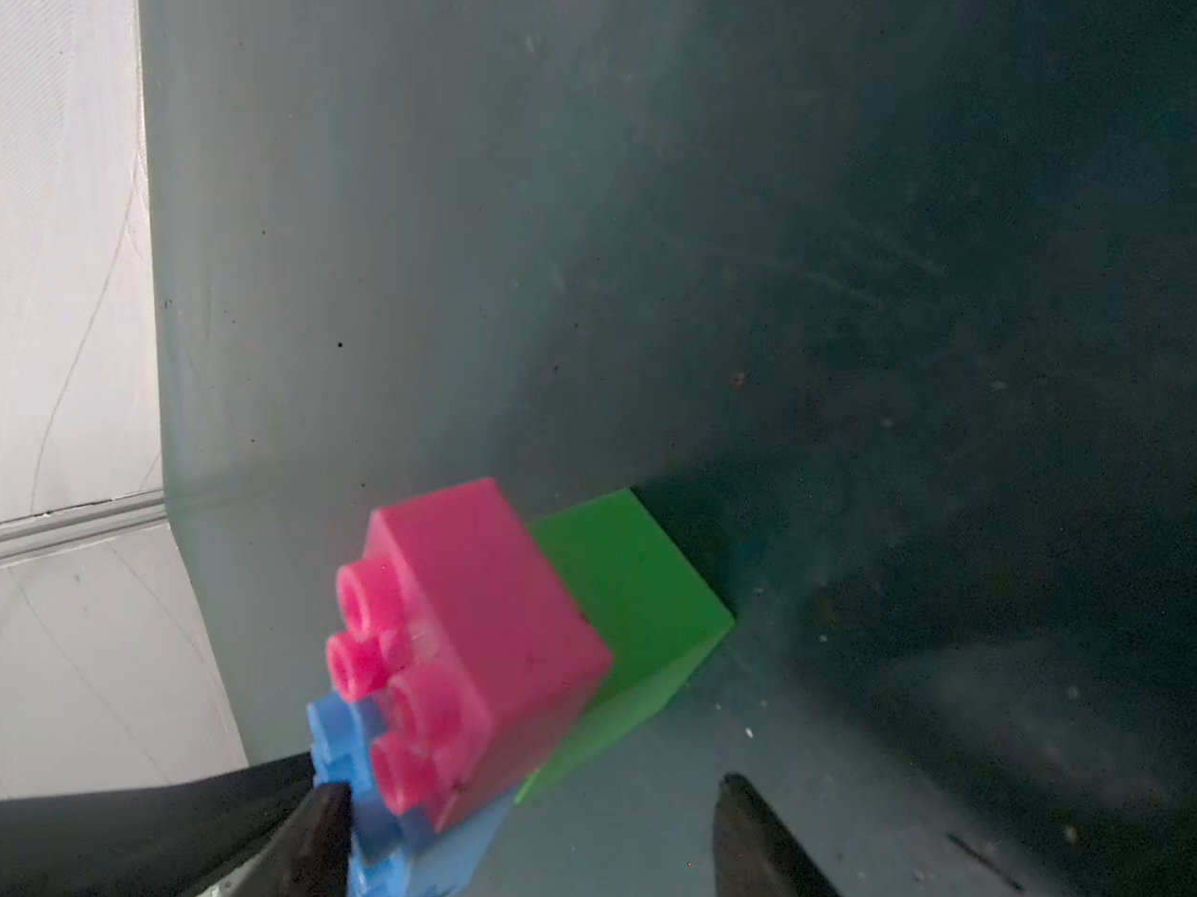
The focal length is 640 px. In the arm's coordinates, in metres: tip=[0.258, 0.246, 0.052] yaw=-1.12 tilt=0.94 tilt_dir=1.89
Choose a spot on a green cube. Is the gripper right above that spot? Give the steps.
Green cube: at (636, 607)
Spot straight below the gripper: (717, 691)
Error right in the picture ~ -0.008 m
Error up in the picture ~ 0.020 m
Picture right, in the arm's axes = (cos(yaw), sin(yaw)) = (cos(-1.12), sin(-1.12)) = (0.436, -0.900)
Picture up, in the arm's axes = (-sin(yaw), cos(yaw)) = (0.900, 0.436)
Move = error right * picture right + error up * picture up = -0.008 * (0.436, -0.900) + 0.020 * (0.900, 0.436) = (0.015, 0.016) m
Goal = tip + move = (0.258, 0.246) + (0.015, 0.016) = (0.273, 0.262) m
Distance to move = sqrt(0.015**2 + 0.016**2) = 0.022 m
Lined up (within 0.02 m)? 0.022 >= 0.02, so no
